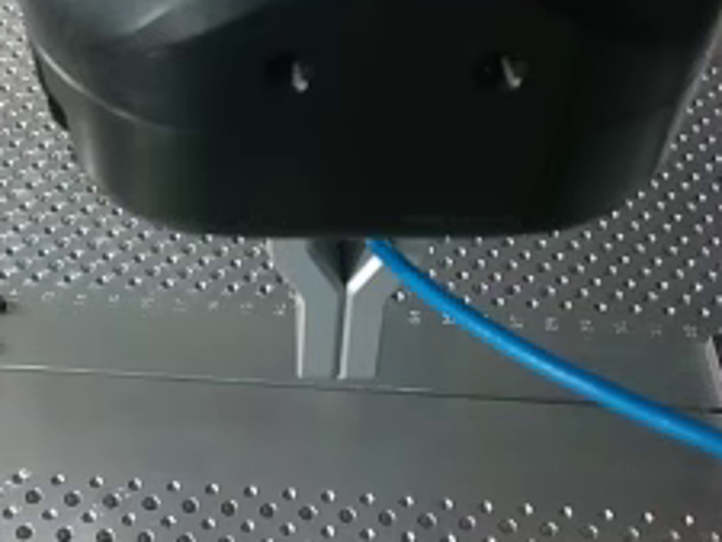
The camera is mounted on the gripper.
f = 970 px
[INFO] point (380, 482) depth from viewpoint: 50.2 cm
[INFO] point (665, 267) camera depth: 62.7 cm
[INFO] distance camera to point (8, 248): 58.9 cm
[INFO] point (720, 113) observed depth: 73.6 cm
[INFO] spatial distance point (380, 482) to point (665, 267): 24.3 cm
[INFO] depth to point (492, 351): 56.9 cm
[INFO] point (309, 492) distance from viewpoint: 49.4 cm
[INFO] point (582, 508) z distance from camera: 50.4 cm
